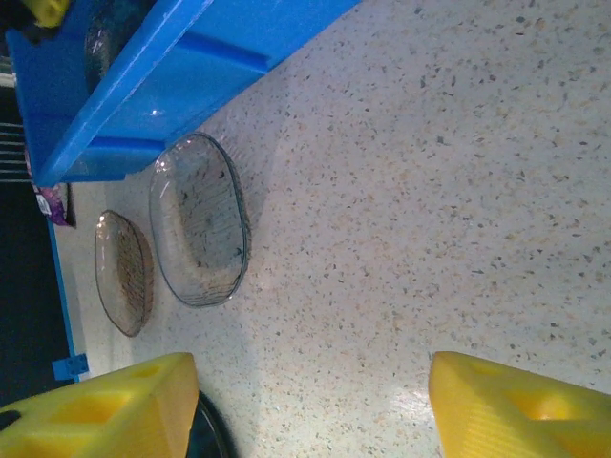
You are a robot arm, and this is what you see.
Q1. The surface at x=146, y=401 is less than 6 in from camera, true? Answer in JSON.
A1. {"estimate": true}

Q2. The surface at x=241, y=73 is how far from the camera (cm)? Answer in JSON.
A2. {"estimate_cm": 24.8}

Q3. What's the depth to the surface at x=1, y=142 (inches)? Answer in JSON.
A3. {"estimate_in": 27.5}

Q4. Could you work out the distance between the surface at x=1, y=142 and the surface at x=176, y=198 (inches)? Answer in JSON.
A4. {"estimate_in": 22.7}

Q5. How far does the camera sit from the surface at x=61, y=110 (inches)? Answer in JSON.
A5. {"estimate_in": 14.6}

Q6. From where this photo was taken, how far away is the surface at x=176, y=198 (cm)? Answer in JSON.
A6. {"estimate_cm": 36.3}

